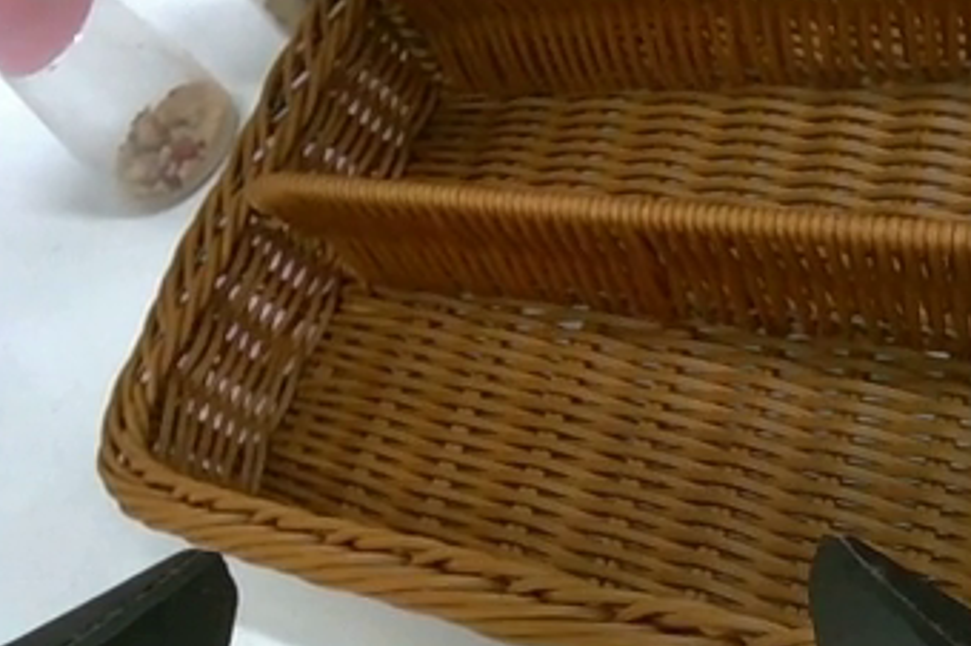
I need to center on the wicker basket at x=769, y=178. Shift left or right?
Right

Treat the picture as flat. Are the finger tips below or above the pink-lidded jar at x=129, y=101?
Below

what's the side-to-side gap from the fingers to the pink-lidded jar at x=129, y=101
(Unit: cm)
15 cm left

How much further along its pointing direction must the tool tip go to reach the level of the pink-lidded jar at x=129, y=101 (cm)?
29 cm

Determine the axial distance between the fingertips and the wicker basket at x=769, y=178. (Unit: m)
0.18 m

